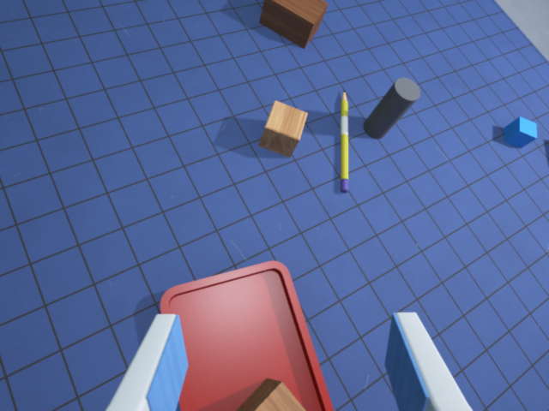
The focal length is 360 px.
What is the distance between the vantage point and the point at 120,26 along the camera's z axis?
13.84 inches

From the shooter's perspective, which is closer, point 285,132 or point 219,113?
point 285,132

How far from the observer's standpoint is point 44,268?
0.25 meters

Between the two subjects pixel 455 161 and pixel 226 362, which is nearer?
pixel 226 362

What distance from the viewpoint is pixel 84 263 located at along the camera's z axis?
26.1cm

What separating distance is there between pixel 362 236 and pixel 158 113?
215mm

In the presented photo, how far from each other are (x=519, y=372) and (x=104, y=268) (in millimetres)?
350

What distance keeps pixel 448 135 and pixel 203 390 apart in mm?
350

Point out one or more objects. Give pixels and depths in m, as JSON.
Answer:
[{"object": "cylinder", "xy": [391, 108], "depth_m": 0.329}, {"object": "tray", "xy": [244, 339], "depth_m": 0.264}, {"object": "pen", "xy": [344, 145], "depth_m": 0.349}, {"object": "block", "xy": [283, 129], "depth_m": 0.309}]

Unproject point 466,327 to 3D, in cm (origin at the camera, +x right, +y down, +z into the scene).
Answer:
(16.6, 10.6, 31.2)

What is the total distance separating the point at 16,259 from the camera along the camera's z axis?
0.25 metres

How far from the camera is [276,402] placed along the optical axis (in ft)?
0.70

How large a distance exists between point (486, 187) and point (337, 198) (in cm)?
17.3

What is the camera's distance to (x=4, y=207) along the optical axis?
0.26 meters

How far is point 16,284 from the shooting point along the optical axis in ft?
0.81

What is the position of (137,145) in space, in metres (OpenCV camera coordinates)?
(-0.117, -0.051, 0.307)

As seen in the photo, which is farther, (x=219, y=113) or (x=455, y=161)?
(x=455, y=161)

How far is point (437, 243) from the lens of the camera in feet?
1.11
